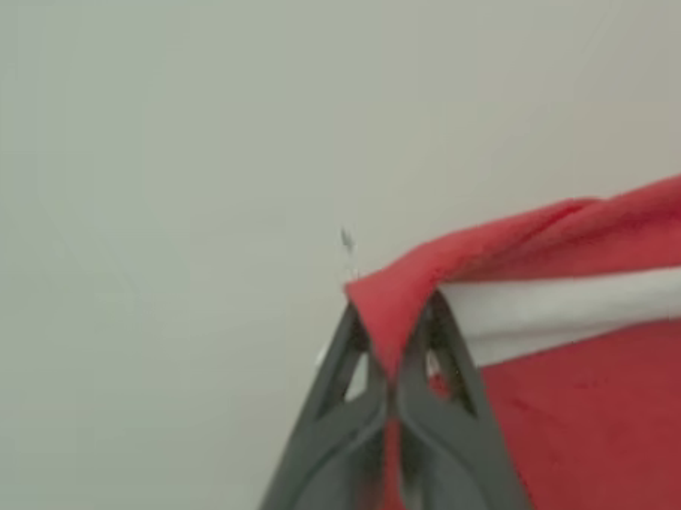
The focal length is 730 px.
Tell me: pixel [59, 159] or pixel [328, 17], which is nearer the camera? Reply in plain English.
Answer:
Pixel [59, 159] sits closer.
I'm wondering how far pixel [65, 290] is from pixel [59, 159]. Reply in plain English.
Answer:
They're about 4.3 cm apart.
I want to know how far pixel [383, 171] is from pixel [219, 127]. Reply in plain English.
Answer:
Estimated: 7.8 cm.
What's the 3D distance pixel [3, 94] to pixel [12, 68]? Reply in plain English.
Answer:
I get 1.2 cm.
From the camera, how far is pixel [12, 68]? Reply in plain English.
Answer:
Estimated at 24.8 cm.
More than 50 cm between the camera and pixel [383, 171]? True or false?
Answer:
False.
